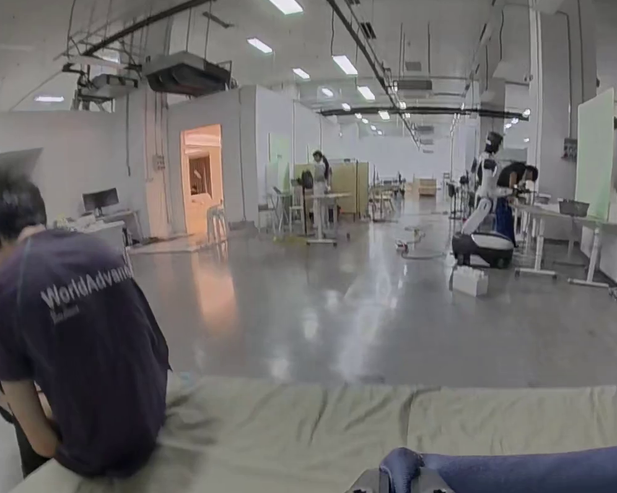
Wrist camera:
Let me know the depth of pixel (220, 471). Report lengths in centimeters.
60.2 cm
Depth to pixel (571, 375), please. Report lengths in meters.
1.454 m
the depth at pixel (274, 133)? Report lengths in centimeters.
706.7 cm
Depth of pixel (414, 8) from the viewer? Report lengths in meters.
5.654 m
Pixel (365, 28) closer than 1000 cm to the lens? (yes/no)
Yes
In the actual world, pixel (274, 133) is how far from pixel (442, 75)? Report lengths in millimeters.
3661 mm
